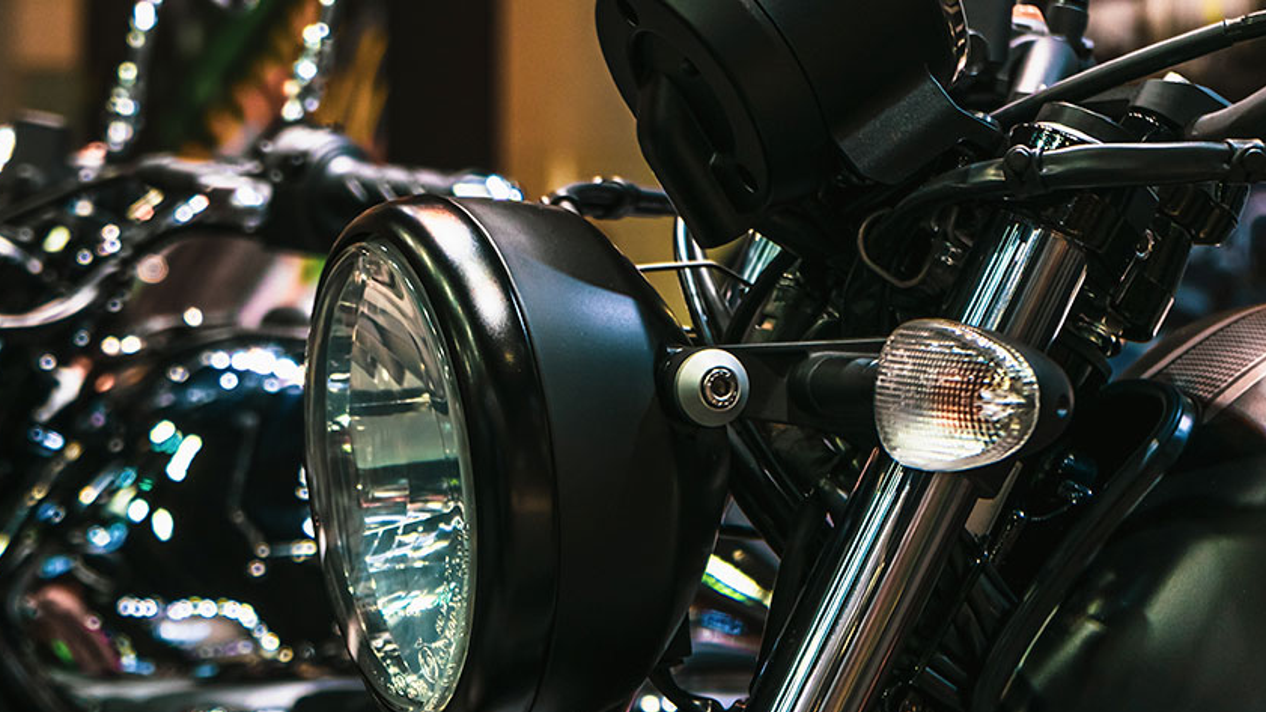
> Does the gap between the lens and the chrome fork tube at (890, 551) exceed 30 inches?
yes
> Report the depth value at the black headlight housing at (538, 462). [inches] Just the number.
42.0
> I need to know: is the clear turn signal lens at (956, 396) over 18 inches from the camera?
yes
> How much distance separates the camera from the headlight lens at (396, 482)? [inches] Just the number.
45.6
> Tell me how far into the scene the spot at pixel (623, 318) sits, measured from the camera. [inches] Just the number.
43.2
> distance the spot at pixel (825, 262) and the headlight lens at (396, 482)
[inches] Just the number.
7.4
> Can you tell how far the spot at pixel (372, 584) is from the camera? [inches] Just the number.
46.1
> The spot at pixel (709, 170): less than 20 inches from camera?
no
